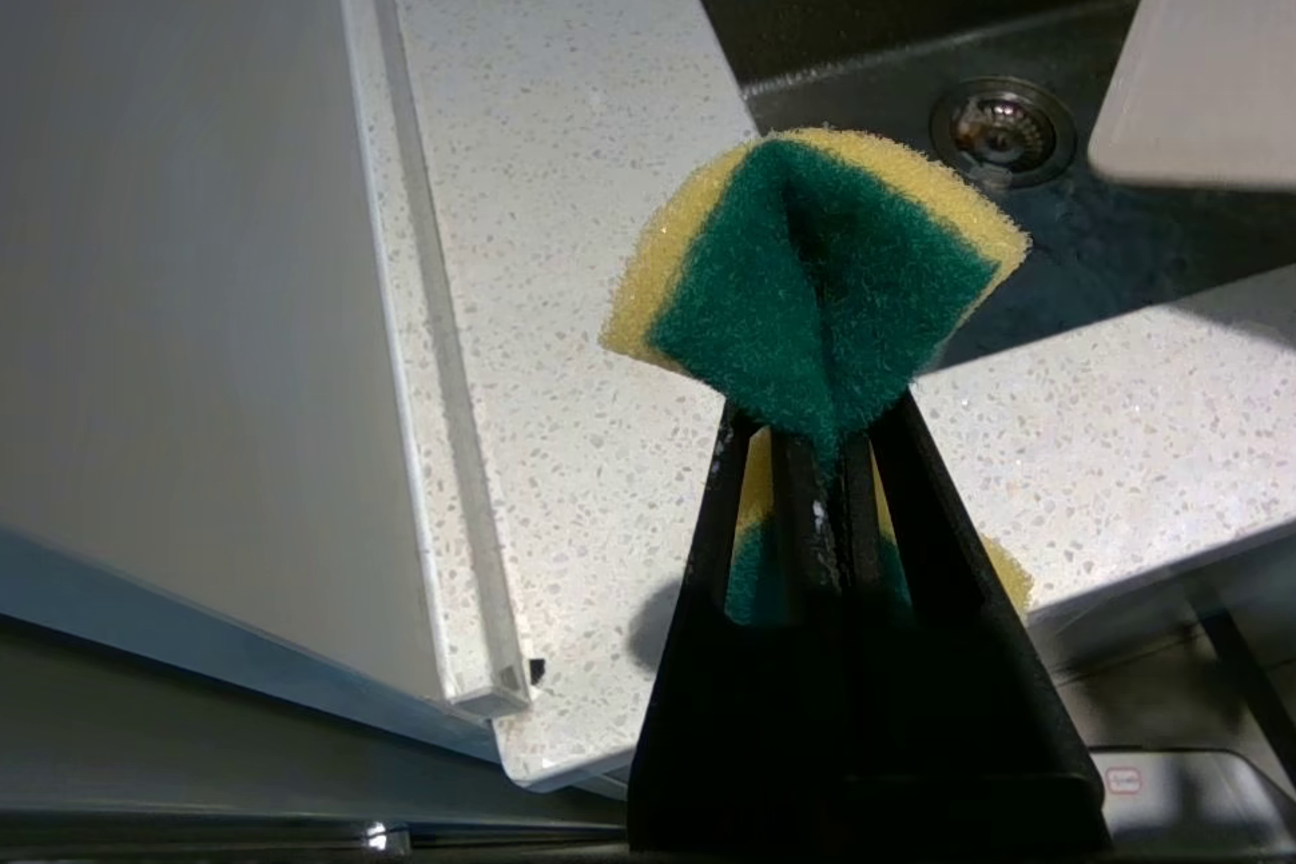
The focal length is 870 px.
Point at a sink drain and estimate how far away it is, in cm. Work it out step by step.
Pixel: (998, 120)
Edge pixels: (931, 132), (1073, 132)
Size in the image = 1073 - 931 = 142 px
Physical size: about 11.6 cm
Depth = focal length * physical size / size in the image = 870 * 11.6 / 142 = 71.1 cm
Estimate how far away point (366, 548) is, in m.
0.232
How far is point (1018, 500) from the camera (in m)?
0.323
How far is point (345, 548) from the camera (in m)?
0.219
